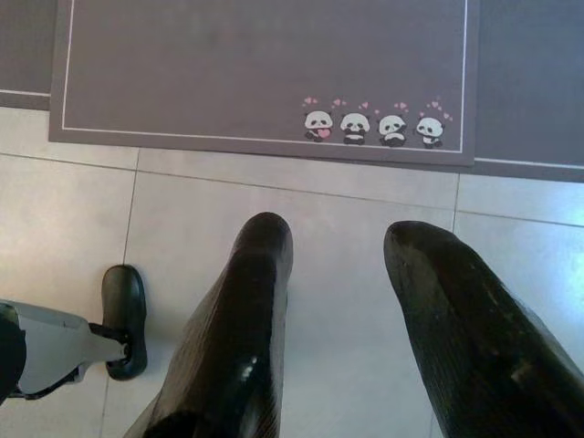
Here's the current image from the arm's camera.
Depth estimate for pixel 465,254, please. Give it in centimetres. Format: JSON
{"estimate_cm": 7.2}
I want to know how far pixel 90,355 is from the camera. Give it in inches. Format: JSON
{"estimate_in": 19.1}
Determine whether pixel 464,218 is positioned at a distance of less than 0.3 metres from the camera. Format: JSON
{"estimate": false}
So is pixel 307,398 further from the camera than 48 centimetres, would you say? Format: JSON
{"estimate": true}
